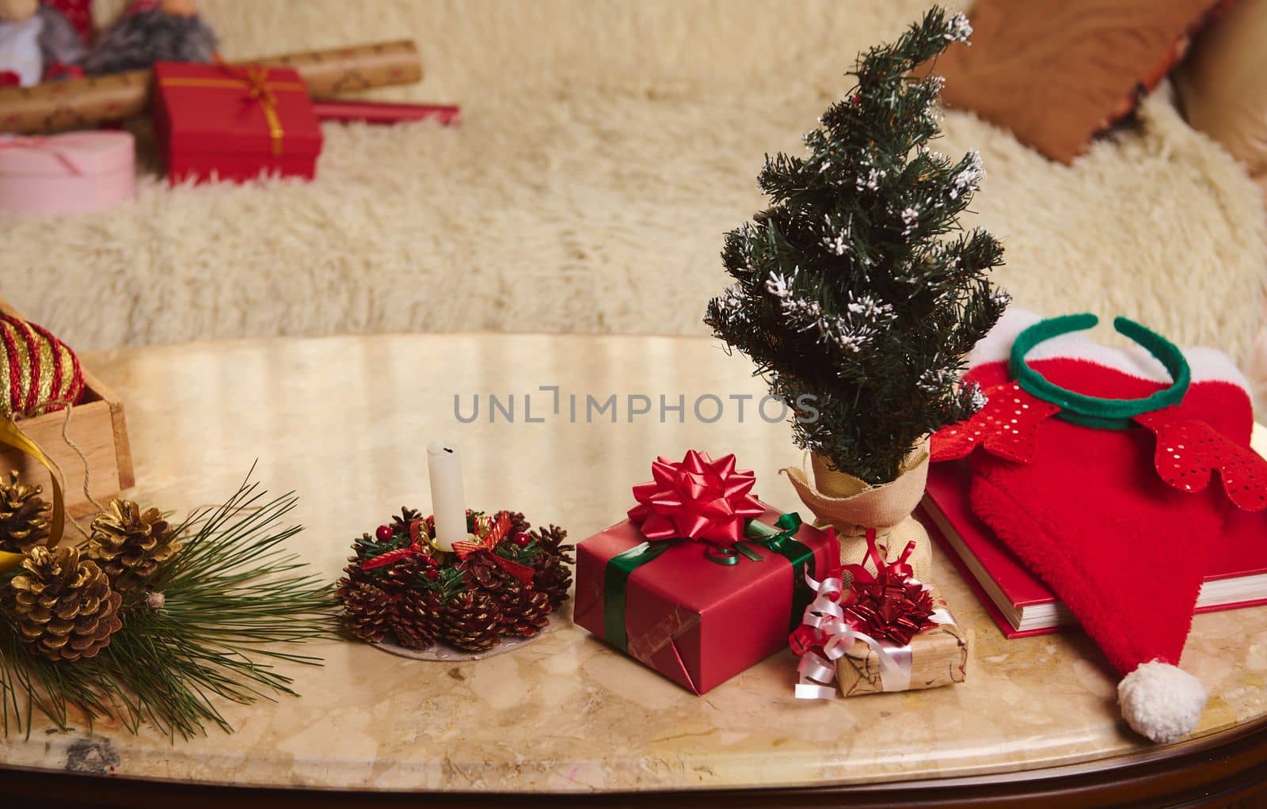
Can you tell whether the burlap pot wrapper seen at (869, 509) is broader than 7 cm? yes
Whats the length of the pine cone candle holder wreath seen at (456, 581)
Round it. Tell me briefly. Looks like 16 cm.
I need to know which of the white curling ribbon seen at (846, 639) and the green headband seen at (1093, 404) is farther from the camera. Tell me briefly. My answer is the green headband.
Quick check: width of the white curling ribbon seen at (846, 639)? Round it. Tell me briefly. Just about 10 cm.
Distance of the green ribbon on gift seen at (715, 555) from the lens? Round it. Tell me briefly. Approximately 111 cm.
